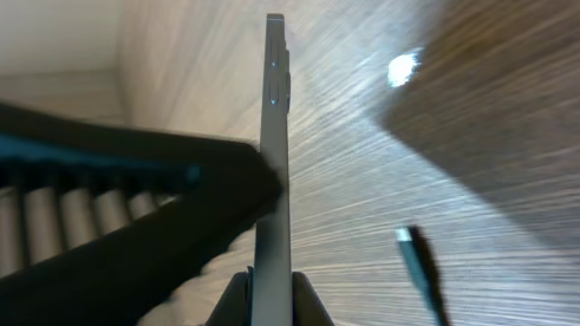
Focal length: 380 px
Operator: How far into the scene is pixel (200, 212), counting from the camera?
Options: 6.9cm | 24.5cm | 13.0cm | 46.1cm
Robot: 6.9cm
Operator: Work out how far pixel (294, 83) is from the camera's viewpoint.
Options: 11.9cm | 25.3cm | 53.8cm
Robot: 25.3cm
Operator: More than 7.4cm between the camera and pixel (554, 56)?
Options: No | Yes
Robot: Yes
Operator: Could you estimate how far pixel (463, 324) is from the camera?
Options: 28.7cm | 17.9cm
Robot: 17.9cm
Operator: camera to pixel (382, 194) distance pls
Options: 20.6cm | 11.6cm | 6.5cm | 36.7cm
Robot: 20.6cm
